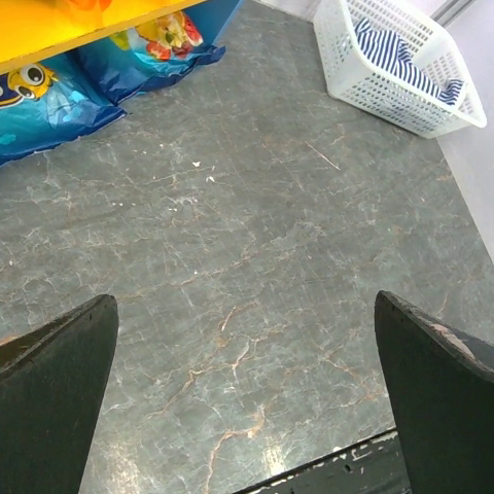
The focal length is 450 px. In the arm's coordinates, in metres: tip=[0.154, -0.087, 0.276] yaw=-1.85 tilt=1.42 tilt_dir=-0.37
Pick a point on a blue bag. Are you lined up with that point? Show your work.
Blue bag: pixel (7, 117)
Spot straight below the gripper: (69, 415)
Error right in the picture: about -0.103 m
Error up in the picture: about 0.228 m
Picture right, in the arm's axes = (cos(yaw), sin(yaw)) = (cos(-1.85), sin(-1.85)) = (-0.276, -0.961)
Picture up, in the arm's axes = (-sin(yaw), cos(yaw)) = (0.961, -0.276)
Move = error right * picture right + error up * picture up = -0.103 * (-0.276, -0.961) + 0.228 * (0.961, -0.276) = (0.248, 0.036) m
Goal = tip + move = (0.154, -0.087) + (0.248, 0.036) = (0.402, -0.051) m
Distance to move = sqrt(0.248^2 + 0.036^2) = 0.251 m
Lined up (within 0.02 m)? 0.251 >= 0.02, so no
